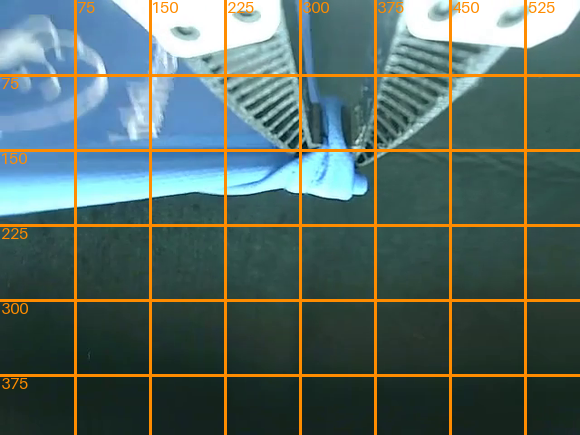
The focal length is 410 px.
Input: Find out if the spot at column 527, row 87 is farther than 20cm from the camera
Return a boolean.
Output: true
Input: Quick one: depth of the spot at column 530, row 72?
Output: 27.9cm
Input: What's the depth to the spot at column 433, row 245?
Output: 30.0cm
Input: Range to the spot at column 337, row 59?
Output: 26.9cm
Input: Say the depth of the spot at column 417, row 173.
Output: 28.7cm
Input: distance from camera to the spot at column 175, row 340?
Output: 30.0cm
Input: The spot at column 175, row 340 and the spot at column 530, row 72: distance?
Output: 30.9cm
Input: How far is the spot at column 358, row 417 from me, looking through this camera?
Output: 32.4cm
